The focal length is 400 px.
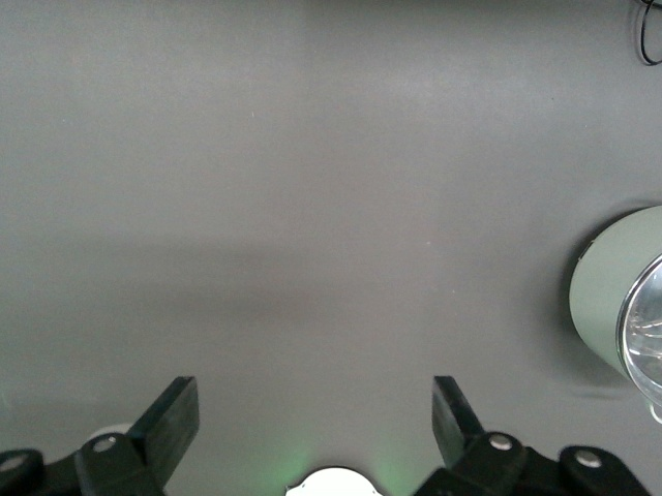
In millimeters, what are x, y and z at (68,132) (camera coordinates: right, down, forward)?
(-378, -167, 566)

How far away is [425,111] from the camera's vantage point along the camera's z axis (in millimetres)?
538

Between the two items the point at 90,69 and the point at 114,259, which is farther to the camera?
the point at 114,259

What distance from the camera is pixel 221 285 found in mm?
617

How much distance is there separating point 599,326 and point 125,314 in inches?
27.23

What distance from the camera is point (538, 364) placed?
24.74 inches

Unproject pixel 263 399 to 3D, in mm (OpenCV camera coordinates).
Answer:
(-118, 251, 667)

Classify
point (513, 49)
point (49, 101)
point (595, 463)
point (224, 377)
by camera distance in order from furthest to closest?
1. point (224, 377)
2. point (49, 101)
3. point (513, 49)
4. point (595, 463)

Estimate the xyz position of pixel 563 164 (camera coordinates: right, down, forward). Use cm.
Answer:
(31.6, -11.7, 54.7)

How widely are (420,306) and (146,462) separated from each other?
0.532 m

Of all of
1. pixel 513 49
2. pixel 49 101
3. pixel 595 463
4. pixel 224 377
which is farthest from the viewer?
pixel 224 377

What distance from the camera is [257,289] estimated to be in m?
0.616

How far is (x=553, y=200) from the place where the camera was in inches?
22.09

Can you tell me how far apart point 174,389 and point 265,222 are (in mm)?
459

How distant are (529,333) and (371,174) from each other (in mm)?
346

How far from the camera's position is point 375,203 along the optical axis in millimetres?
573

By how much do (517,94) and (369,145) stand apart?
0.674 ft

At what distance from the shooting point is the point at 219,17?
518 mm

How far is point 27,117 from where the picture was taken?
563mm

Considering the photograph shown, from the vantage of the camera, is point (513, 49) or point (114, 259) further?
point (114, 259)

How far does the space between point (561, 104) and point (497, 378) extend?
41.7cm

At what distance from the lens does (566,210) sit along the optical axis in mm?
564
